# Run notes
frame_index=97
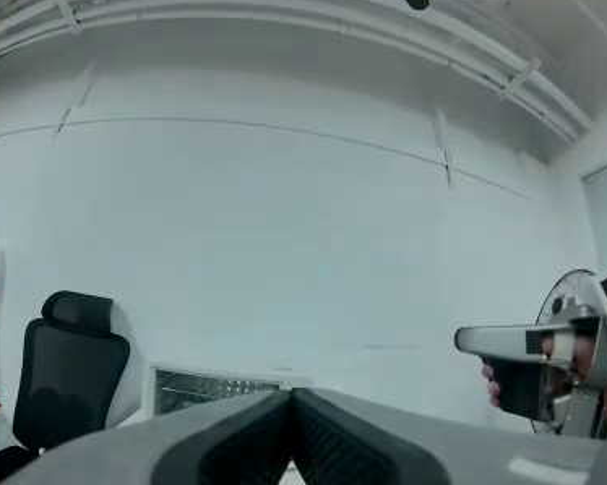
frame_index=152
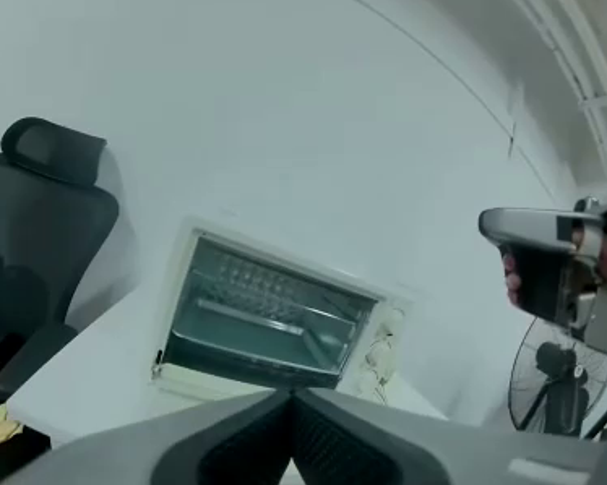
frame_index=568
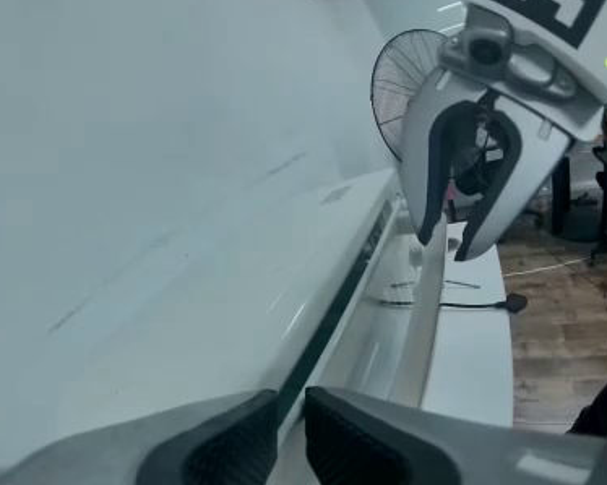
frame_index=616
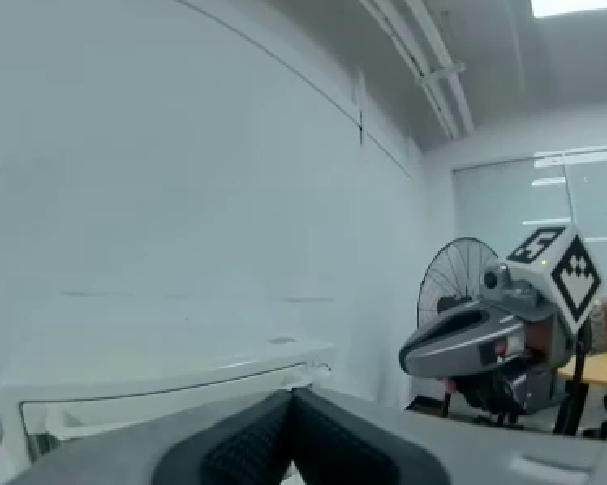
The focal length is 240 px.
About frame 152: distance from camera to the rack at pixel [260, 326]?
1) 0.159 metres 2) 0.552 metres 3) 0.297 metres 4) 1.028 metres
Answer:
2
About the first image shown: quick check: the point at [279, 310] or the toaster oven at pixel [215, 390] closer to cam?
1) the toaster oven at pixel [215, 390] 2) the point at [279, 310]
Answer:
1
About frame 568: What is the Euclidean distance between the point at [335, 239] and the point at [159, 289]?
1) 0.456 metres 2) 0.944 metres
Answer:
1
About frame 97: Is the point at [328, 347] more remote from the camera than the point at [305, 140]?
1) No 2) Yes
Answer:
1
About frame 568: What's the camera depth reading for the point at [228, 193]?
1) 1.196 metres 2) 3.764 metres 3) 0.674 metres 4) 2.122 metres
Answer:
3
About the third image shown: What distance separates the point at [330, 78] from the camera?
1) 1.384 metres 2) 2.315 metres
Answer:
1
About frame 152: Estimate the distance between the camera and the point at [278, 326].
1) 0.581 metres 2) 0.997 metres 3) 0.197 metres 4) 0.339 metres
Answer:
1
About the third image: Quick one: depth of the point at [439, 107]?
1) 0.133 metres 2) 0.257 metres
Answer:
1
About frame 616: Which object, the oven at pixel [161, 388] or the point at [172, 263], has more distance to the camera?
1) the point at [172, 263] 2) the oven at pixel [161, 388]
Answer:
1
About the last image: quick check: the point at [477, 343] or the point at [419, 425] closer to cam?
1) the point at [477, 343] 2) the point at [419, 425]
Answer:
2
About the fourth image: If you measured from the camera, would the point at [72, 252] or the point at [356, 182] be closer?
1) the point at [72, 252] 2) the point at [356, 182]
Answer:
1
